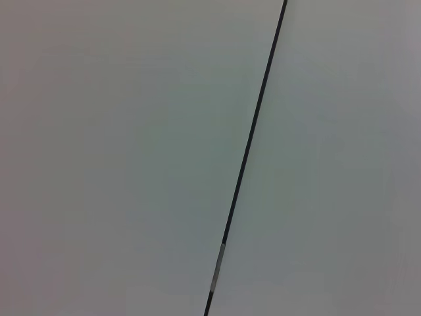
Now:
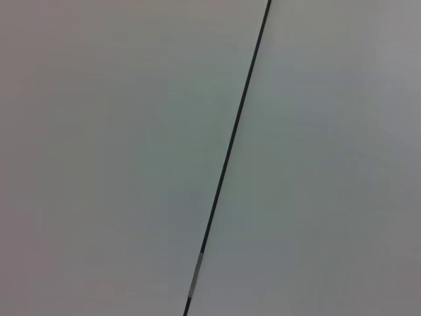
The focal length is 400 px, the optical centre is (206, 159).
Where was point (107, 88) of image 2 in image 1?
[119, 66]
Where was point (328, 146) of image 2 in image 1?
[363, 126]
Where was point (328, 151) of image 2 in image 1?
[363, 131]
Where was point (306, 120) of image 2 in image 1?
[338, 98]
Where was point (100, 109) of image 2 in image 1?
[112, 89]
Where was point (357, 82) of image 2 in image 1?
[395, 54]
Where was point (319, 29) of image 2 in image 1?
out of view
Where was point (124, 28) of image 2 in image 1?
[136, 0]
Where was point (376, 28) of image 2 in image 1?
out of view
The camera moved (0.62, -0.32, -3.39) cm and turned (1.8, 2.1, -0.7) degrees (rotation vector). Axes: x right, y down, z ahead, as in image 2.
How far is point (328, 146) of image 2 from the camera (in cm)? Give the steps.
Match in image 1: (363, 126)
Lens distortion: small
Corrected for the turn = (363, 126) rotated by (-1.8, -2.1, 0.7) degrees = (346, 141)
Disparity in x = 346 - 328 = 18 px
Pixels from centre = 346 - 206 = 140 px
Depth = (focal length * move right - pixels from centre * move ahead) / disparity = (400 * 0.62 - 140 * (-3.39)) / 18 = (248 - (-474.6)) / 18 = 722.6 / 18 = 40.1 cm
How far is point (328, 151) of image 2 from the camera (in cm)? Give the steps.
Match in image 1: (363, 131)
Lens distortion: small
Corrected for the turn = (363, 131) rotated by (-1.8, -2.1, 0.7) degrees = (346, 146)
Disparity in x = 346 - 328 = 18 px
Pixels from centre = 346 - 206 = 140 px
Depth = (focal length * move right - pixels from centre * move ahead) / disparity = (400 * 0.62 - 140 * (-3.39)) / 18 = (248 - (-474.6)) / 18 = 722.6 / 18 = 40.1 cm
